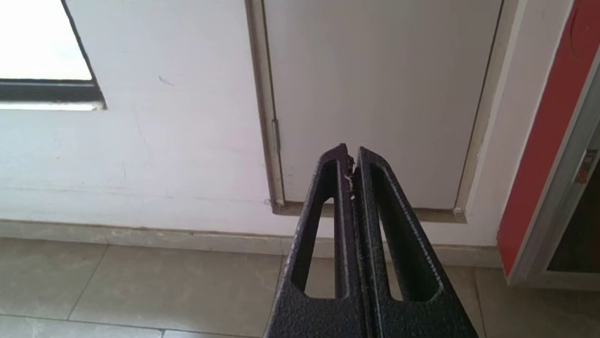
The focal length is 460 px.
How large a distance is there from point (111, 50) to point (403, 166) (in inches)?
30.61

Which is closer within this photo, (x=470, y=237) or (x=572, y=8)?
(x=572, y=8)

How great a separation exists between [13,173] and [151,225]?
1.407ft

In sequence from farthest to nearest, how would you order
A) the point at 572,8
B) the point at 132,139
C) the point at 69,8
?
the point at 132,139 → the point at 69,8 → the point at 572,8

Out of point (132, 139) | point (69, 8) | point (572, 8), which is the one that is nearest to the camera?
point (572, 8)

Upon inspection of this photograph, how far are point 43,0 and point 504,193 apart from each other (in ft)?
4.050

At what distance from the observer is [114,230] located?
4.789 ft

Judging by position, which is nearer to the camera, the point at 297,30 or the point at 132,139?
the point at 297,30

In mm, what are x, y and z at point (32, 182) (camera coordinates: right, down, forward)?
(-806, 40, 1383)

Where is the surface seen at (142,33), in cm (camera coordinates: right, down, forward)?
(-35.3, -30.4, 103.3)

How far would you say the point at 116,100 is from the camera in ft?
3.784

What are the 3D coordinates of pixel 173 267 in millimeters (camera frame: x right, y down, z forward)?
(-393, 305, 1418)

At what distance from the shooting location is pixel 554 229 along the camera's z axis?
997 mm

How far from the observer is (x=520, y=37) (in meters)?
0.929

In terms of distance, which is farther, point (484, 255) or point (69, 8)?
point (484, 255)

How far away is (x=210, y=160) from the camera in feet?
4.080

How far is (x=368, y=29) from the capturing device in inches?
39.26

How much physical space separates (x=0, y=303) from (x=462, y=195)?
1388 millimetres

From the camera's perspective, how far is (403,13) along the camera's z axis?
96.6cm

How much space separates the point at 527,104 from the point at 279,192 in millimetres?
687

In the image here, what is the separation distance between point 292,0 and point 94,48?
0.478 m

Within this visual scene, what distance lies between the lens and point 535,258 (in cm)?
106.6

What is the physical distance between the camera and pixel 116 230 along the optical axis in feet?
4.786
